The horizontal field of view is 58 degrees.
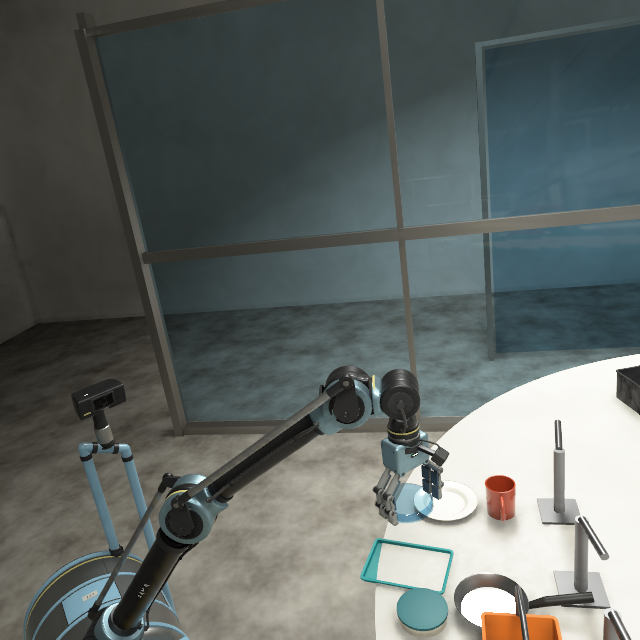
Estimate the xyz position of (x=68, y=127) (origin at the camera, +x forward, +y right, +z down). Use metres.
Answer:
(6.400, -2.802, -2.145)

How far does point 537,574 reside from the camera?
1.362 metres

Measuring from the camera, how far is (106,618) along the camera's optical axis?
137.1 cm

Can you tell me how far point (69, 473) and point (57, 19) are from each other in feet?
15.856

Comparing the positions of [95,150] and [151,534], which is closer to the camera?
[151,534]

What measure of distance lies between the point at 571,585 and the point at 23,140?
279.37 inches

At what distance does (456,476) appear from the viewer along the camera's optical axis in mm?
1759

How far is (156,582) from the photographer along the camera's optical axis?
129.3 cm

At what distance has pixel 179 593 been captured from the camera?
265.9 centimetres

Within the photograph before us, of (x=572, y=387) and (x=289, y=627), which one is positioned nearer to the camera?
(x=572, y=387)

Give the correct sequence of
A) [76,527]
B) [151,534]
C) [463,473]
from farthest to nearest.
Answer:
[76,527], [151,534], [463,473]

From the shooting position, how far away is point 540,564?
54.70 inches

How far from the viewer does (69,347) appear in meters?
6.297

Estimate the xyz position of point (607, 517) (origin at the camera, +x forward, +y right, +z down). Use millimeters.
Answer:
(1507, 754, 518)

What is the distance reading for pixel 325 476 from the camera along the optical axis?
3372 mm

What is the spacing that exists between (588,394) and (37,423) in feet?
13.511

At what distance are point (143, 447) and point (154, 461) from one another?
24.2cm

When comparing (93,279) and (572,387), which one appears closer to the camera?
(572,387)

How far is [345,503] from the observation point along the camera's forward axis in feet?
10.209

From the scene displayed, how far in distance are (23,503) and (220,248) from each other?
198.5 cm

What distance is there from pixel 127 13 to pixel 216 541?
5338 mm

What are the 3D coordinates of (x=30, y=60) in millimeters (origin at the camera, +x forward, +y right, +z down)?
(6220, -3135, -2810)

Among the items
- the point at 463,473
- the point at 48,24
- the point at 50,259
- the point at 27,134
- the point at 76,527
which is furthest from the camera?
the point at 50,259
